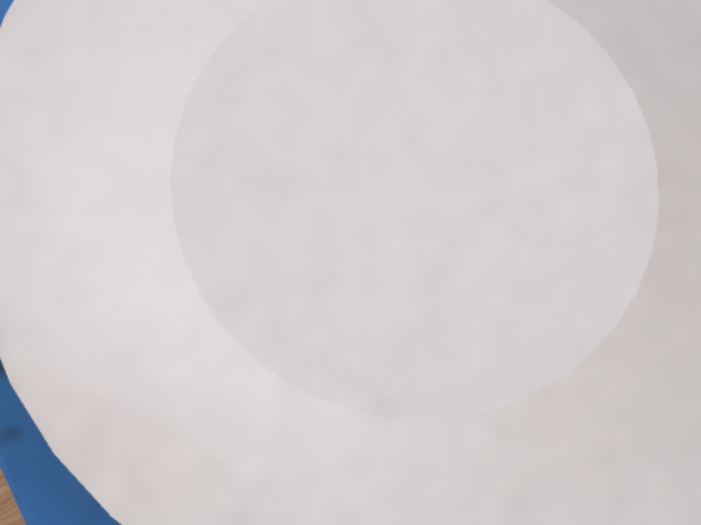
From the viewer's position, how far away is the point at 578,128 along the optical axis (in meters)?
0.21

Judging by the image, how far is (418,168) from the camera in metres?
0.20

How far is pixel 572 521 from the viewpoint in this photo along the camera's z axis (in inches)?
6.90

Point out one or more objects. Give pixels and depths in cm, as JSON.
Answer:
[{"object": "plate", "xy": [430, 240], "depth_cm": 19.8}]

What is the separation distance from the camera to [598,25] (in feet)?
0.70

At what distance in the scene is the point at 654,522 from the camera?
0.17m

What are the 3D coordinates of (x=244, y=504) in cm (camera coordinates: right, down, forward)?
(-2.2, 5.1, 17.1)

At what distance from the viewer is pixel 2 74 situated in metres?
0.19

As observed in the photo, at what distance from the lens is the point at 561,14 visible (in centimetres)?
21.5

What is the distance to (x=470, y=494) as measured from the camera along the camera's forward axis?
0.585ft
